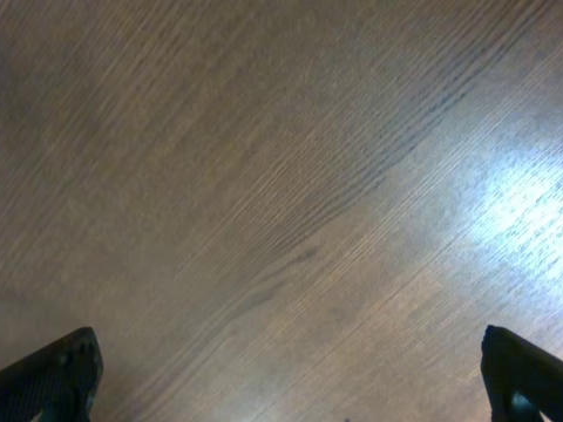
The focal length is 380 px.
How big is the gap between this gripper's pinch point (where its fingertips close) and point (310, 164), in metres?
0.196

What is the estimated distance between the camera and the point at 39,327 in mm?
316

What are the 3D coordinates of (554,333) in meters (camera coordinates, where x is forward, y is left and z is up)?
(0.315, -0.229, -0.103)

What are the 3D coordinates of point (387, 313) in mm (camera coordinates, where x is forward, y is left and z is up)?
(311, -87, -84)

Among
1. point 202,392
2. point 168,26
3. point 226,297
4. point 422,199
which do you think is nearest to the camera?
point 168,26

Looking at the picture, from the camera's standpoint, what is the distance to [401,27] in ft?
0.824

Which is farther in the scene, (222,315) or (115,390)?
(115,390)

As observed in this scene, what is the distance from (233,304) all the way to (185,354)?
0.064 meters

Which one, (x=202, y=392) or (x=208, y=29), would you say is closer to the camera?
(x=208, y=29)

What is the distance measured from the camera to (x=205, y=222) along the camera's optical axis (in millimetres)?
290

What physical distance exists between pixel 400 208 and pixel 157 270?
194mm

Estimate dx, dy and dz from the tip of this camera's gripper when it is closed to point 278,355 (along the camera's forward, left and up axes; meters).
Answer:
(0.228, 0.003, -0.088)

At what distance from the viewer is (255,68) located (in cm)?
25.9

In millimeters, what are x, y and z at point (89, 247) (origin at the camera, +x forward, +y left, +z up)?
(296, 149, -29)

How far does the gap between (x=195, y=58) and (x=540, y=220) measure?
281mm

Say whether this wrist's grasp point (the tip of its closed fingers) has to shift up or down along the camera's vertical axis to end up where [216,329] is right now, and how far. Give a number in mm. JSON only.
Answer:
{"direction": "down", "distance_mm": 64}

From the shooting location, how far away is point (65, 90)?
0.264 m

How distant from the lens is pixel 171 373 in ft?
1.076

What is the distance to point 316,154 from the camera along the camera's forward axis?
27.5cm

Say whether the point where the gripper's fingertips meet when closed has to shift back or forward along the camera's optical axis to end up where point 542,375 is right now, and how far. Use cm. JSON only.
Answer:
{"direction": "back", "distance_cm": 2.5}

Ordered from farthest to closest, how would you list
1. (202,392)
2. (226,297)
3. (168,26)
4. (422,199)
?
1. (202,392)
2. (226,297)
3. (422,199)
4. (168,26)

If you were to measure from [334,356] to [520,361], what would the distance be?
264 millimetres

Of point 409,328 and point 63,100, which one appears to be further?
point 409,328

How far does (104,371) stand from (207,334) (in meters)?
0.098

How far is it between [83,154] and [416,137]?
24.1cm

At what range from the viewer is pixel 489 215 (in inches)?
11.30

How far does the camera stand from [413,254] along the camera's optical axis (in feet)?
0.972
